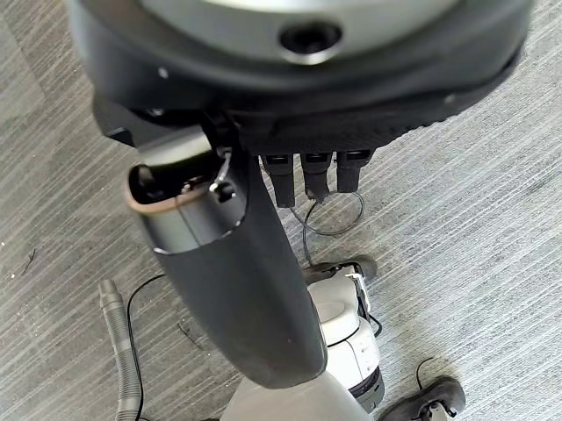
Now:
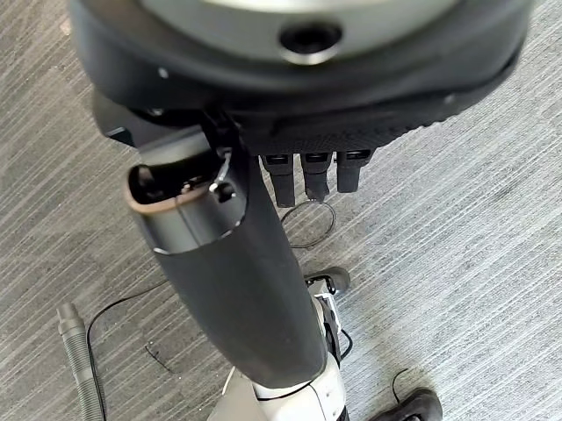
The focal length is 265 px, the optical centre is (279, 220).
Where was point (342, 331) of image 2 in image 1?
[370, 315]
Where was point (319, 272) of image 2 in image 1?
[346, 259]
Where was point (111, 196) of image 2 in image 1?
hidden
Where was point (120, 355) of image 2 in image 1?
[154, 331]
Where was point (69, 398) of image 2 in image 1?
[104, 370]
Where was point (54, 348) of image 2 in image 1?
[92, 322]
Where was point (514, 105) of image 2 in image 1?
[549, 100]
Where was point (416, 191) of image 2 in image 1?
[447, 183]
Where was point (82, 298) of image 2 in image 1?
[121, 276]
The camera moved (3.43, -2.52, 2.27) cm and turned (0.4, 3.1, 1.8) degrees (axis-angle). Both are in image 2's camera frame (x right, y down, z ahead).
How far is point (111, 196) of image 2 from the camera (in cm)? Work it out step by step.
In image 1: hidden, so can't triangulate
Depth ≈ 62.8 cm
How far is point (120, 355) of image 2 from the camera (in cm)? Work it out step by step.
In image 1: (154, 331)
Lens distortion: small
Corrected for the turn = (154, 331) rotated by (-0.4, -3.1, -1.8) degrees = (139, 340)
Disparity in x = 139 - 120 = 19 px
Pixels from centre = 139 - 279 = -140 px
Depth = (focal length · move right - pixels from centre · move ahead) / disparity = (265 · 3.43 - (-140) · 2.27) / 19 = (908.95 - (-317.8)) / 19 = 1226.75 / 19 = 64.6 cm
